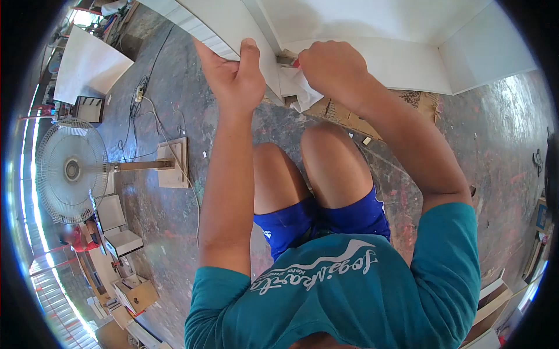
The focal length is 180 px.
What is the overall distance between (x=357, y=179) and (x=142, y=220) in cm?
178.9

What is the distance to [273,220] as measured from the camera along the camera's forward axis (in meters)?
0.48

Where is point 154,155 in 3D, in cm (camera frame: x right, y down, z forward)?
(-101.0, -17.6, 111.1)

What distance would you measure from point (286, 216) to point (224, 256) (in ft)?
0.76

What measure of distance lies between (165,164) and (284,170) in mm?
901

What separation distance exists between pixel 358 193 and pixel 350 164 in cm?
7.8

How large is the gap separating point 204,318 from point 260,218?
32.4 centimetres

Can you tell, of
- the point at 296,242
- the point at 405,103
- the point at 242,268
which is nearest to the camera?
the point at 405,103

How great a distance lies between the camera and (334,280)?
23.6cm

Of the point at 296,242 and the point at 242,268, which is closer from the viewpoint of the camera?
the point at 242,268

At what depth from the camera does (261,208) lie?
0.47 m

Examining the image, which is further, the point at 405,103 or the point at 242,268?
the point at 242,268

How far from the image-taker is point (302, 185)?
1.669 ft

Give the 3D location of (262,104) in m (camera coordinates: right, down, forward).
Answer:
(-0.107, -0.363, 0.818)

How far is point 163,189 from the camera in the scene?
1.08 m

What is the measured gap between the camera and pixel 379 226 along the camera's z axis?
1.482 feet

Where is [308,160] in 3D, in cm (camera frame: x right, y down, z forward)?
(5.9, -4.3, 43.6)

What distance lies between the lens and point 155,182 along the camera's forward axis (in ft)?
3.64

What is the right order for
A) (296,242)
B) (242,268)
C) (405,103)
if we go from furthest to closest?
(296,242), (242,268), (405,103)

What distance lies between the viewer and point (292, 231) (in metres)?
0.49

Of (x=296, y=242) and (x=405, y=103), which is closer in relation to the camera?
(x=405, y=103)

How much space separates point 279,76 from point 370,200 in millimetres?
390

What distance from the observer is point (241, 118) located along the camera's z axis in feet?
0.72
